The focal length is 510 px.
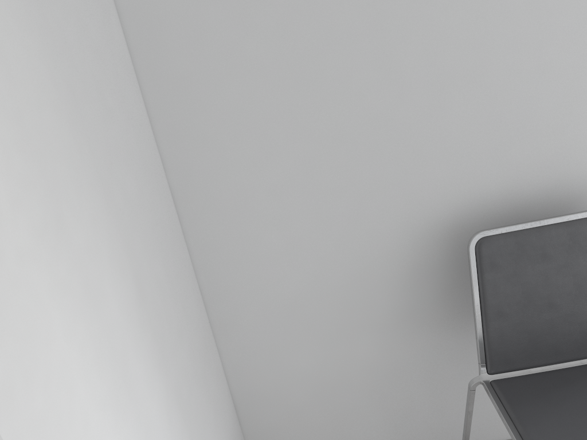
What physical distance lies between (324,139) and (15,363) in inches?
34.3

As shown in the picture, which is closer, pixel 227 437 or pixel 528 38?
pixel 528 38

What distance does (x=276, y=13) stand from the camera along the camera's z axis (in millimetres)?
1139

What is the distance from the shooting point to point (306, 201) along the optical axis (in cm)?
130

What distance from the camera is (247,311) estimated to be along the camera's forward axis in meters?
1.42

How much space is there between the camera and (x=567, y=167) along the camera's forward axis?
1.29 meters

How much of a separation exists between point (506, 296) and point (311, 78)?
28.0 inches

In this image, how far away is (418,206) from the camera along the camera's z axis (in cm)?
132

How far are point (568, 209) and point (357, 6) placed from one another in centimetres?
76

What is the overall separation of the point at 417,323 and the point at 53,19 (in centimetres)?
115

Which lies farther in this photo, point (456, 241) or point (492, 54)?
point (456, 241)

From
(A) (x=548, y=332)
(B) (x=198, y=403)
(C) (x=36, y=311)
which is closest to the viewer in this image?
(C) (x=36, y=311)

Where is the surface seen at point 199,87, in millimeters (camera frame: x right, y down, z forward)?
(-221, -307, 1191)

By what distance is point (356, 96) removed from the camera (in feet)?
3.98

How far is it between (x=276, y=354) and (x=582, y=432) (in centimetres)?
77

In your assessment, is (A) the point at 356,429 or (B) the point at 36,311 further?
(A) the point at 356,429

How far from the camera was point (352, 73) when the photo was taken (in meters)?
1.19

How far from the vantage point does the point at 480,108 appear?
123cm

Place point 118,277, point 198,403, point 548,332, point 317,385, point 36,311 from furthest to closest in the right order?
point 317,385
point 548,332
point 198,403
point 118,277
point 36,311

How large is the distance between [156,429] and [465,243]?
899 mm

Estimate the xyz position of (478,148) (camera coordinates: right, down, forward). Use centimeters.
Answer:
(46, -17, 127)

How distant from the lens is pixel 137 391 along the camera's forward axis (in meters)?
0.84

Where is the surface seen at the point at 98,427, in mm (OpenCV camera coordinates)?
(-265, 284, 690)
